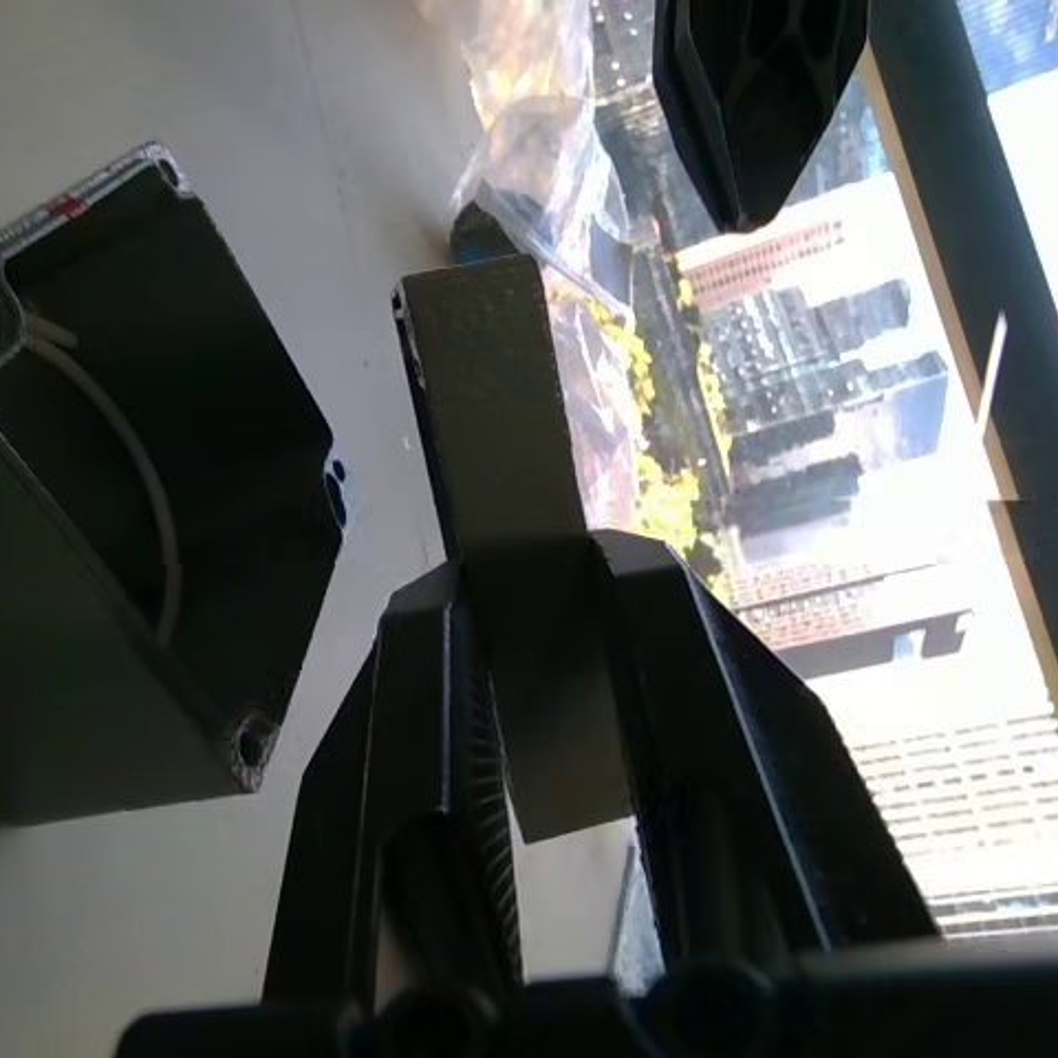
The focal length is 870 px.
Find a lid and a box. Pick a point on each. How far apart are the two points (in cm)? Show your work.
Lid: pixel (477, 417), depth ~ 9.4 cm
Box: pixel (98, 486), depth ~ 14.8 cm
Offset in the image plane ~ 6.1 cm
Depth offset = 14.8 - 9.4 = 5.4 cm
Straight-line distance = sqrt(offset in the image plane**2 + depth offset**2) = sqrt(6.1**2 + 5.4**2) = 8.1 cm
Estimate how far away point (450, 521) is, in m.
0.097
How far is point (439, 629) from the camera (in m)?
0.082
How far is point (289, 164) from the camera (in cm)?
26.2
